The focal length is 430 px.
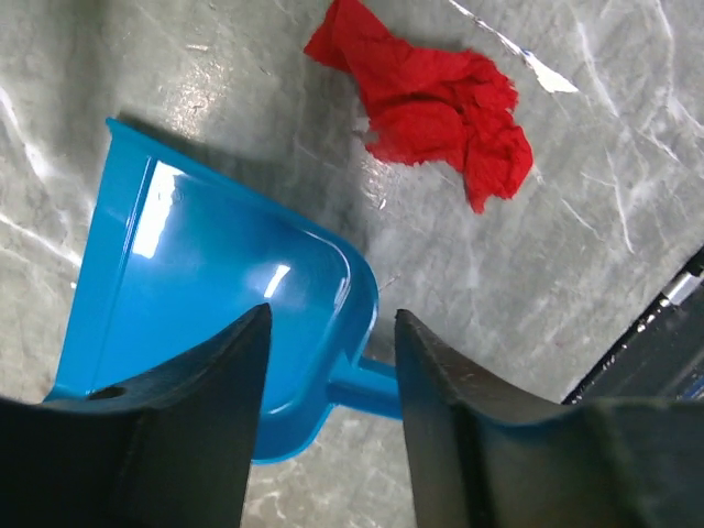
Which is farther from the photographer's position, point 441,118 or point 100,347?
point 100,347

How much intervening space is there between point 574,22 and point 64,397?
253 millimetres

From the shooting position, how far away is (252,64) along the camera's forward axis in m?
0.144

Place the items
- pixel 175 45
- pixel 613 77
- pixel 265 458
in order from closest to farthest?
pixel 175 45 → pixel 613 77 → pixel 265 458

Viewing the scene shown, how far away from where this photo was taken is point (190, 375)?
84mm

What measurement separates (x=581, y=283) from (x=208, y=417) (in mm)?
182

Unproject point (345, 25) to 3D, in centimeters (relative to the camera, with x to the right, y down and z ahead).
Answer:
(-0.1, -7.8, 13.8)

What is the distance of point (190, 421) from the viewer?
7.3cm

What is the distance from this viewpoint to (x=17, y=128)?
0.144m

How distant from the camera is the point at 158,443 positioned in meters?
0.062

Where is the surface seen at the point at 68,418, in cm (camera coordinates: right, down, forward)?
(-2.8, 1.5, 4.2)

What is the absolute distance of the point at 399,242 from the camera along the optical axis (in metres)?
0.181

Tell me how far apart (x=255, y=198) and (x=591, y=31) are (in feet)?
0.443

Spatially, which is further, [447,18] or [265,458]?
[265,458]

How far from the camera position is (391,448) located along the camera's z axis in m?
0.234

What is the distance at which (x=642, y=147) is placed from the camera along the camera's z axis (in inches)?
6.91

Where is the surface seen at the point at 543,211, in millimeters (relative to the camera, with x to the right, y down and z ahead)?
(82, -23, 183)

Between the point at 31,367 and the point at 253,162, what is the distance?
0.134 metres

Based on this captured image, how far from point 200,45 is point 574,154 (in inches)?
5.76

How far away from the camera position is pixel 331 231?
0.173 m

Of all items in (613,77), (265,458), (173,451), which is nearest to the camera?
(173,451)

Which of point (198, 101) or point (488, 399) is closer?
point (488, 399)

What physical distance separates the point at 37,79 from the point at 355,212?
116mm
